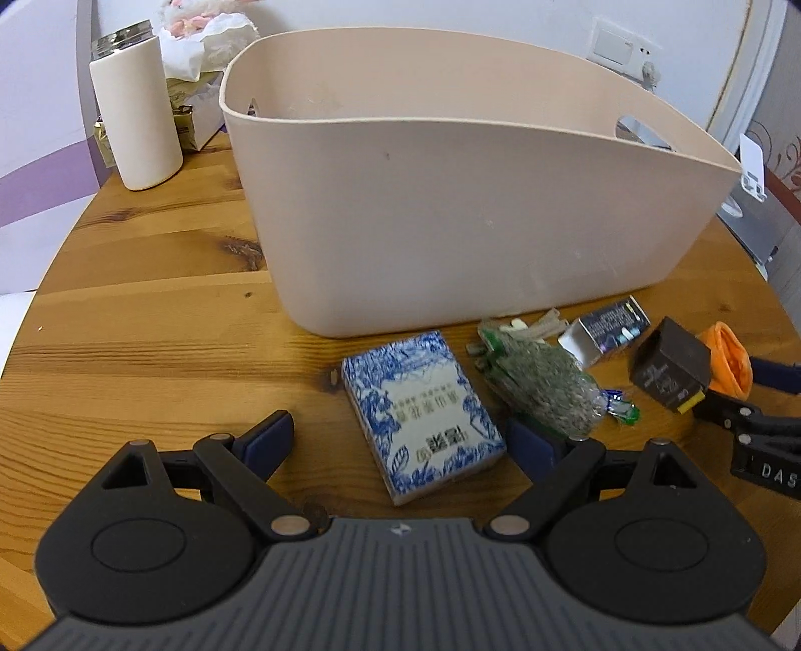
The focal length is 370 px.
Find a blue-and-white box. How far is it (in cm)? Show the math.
Position in the image: (421, 411)
Edge pixels: (365, 435), (472, 389)
Apparent size = √((472 − 365)² + (435 − 389)²) = 116 px
True size ≈ 4.8 cm
Depth = focal length × true size / apparent size = 370 × 4.8 / 116 = 15.3 cm
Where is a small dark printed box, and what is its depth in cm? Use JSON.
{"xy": [609, 328], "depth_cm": 18.0}
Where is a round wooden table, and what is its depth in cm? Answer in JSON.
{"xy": [150, 326], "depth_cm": 18.4}
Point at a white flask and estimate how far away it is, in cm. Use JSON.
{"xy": [138, 108], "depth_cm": 21.1}
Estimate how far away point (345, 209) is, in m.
0.114
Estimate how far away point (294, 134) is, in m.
0.089
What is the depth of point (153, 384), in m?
0.163
